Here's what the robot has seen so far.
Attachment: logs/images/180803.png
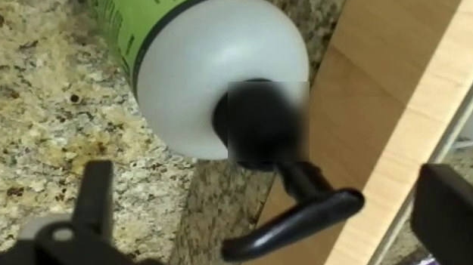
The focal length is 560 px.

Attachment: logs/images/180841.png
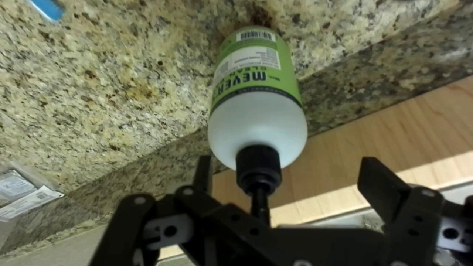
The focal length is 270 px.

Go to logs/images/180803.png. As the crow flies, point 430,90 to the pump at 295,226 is 4 inches.
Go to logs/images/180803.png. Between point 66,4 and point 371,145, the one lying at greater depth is point 66,4.
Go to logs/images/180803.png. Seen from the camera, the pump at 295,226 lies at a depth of 6 inches.
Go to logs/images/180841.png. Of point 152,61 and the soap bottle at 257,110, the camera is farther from point 152,61.
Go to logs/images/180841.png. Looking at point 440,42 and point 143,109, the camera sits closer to point 440,42.
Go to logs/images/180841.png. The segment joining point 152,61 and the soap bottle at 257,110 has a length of 6 inches.
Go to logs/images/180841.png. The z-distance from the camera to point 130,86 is 11 inches.
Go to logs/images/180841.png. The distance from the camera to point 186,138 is 13 inches.
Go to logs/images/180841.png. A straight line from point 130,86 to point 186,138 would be 4 inches long.
